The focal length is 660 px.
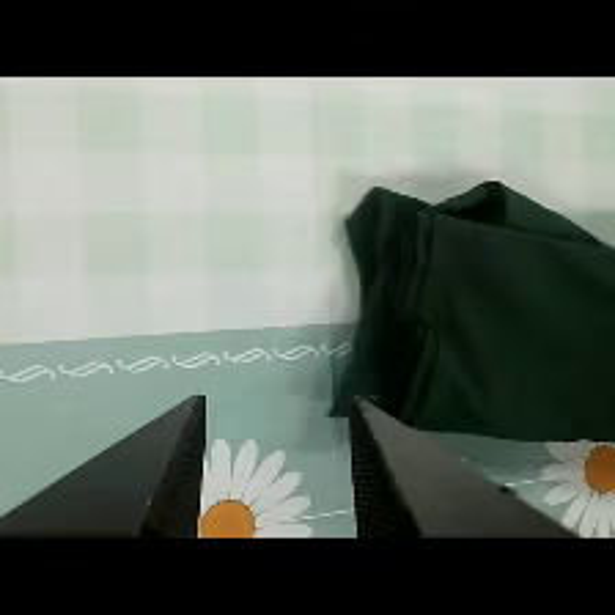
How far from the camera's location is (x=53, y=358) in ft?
1.30

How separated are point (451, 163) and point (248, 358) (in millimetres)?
209

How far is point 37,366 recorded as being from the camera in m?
0.39

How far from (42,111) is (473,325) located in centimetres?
32.1

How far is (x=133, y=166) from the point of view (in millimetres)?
412

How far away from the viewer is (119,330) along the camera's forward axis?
16.08 inches

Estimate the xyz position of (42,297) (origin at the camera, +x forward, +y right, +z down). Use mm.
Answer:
(394, -146, -12)

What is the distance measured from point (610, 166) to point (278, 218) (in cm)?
28.6

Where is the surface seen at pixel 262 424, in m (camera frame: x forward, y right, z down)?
(0.437, -0.016, 0.070)

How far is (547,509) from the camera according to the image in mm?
510

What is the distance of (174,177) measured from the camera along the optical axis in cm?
42.0

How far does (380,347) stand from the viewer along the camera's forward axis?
46.3 cm

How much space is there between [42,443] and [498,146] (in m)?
0.38

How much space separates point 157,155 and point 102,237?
63 millimetres

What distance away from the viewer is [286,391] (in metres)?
0.44

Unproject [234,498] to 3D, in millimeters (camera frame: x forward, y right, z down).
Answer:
(430, -34, 118)

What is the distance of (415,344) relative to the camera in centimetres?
46.6

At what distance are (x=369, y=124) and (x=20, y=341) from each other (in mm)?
273
